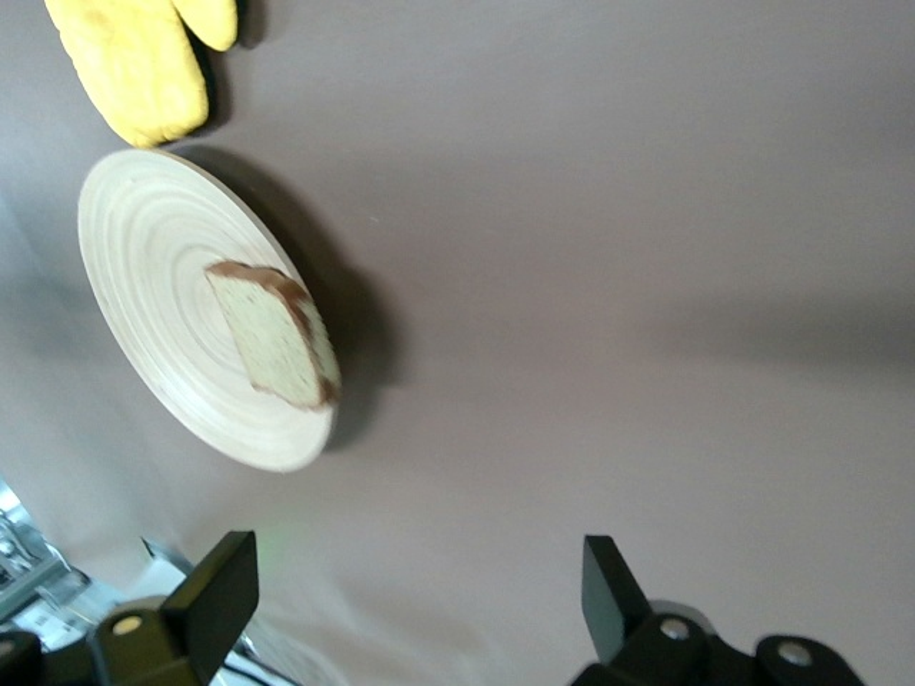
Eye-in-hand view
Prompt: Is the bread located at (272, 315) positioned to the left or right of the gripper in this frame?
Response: left

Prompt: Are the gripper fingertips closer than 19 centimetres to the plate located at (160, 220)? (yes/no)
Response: No.

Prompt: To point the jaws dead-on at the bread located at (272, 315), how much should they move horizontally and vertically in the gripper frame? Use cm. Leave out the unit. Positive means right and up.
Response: -11.8, 5.5

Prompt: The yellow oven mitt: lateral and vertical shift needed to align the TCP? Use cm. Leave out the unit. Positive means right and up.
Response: -20.3, 23.1

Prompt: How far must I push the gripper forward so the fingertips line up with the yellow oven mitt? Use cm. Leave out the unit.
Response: 22.3

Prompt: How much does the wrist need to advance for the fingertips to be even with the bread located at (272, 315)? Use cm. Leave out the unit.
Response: 22.8

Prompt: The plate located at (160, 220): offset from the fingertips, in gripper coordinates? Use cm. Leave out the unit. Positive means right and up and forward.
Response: -23.8, 12.9, 31.5

